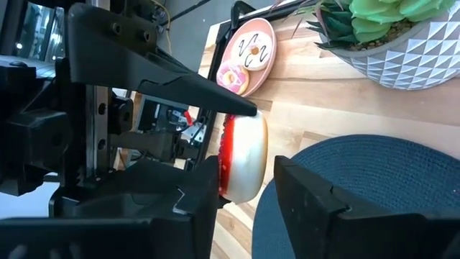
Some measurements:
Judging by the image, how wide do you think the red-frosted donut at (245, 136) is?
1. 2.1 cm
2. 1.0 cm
1. 2.1 cm

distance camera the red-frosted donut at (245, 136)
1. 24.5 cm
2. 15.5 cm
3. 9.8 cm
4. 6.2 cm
3. 9.8 cm

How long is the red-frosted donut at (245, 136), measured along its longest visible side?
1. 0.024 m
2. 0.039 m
2. 0.039 m

